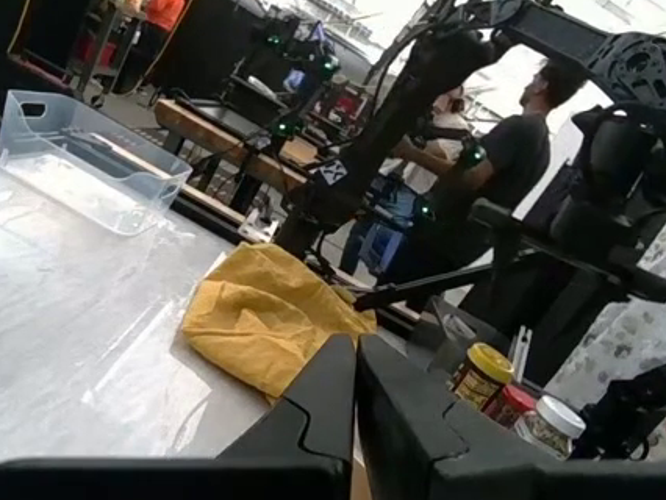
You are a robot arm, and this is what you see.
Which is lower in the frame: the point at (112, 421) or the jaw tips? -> the point at (112, 421)
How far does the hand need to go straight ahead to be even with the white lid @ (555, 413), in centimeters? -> approximately 29.9 cm
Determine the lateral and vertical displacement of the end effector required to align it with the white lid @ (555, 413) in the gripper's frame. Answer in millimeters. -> right 215 mm, then down 228 mm
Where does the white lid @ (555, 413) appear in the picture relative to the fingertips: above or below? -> below
